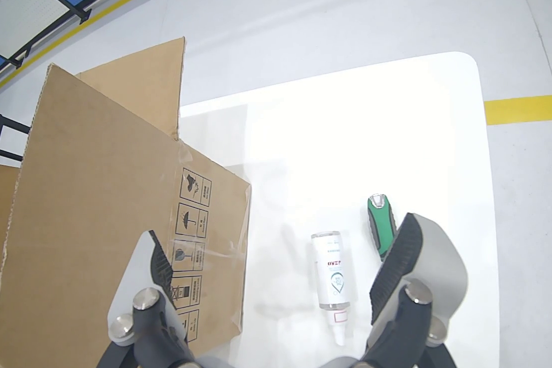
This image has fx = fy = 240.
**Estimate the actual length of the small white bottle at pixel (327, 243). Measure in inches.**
About 5.5 inches.

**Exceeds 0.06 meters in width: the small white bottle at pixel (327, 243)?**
no

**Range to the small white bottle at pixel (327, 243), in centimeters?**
Estimated at 31.0 centimeters.

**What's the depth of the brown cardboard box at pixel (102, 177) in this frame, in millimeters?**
177 millimeters.

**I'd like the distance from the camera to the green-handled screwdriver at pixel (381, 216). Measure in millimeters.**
About 296 millimeters from the camera.

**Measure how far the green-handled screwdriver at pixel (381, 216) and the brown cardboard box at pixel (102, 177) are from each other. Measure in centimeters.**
I get 28.1 centimeters.

